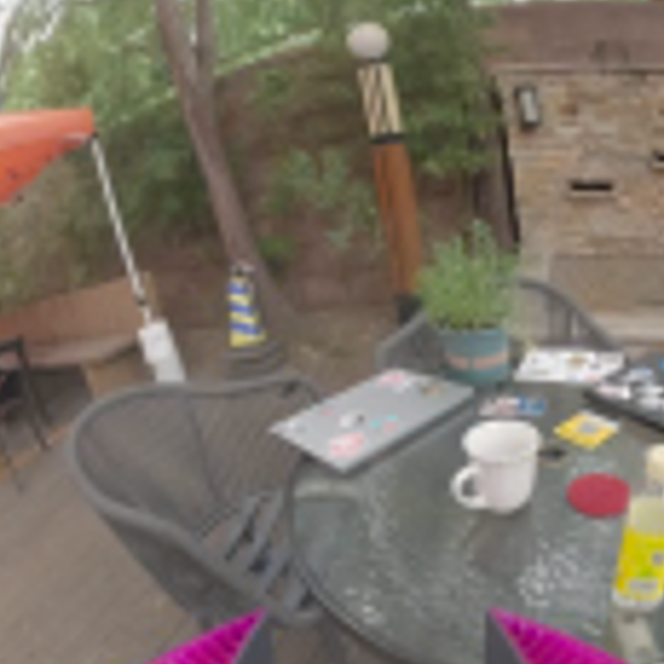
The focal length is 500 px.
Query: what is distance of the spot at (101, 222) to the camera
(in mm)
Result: 4324 mm
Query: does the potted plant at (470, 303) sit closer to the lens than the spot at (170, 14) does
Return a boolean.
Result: True
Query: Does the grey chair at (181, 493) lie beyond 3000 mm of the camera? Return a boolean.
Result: False
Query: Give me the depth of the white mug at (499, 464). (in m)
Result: 0.553 m
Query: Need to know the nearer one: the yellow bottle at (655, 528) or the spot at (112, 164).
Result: The yellow bottle at (655, 528)
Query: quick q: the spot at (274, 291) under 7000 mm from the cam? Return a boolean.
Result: True
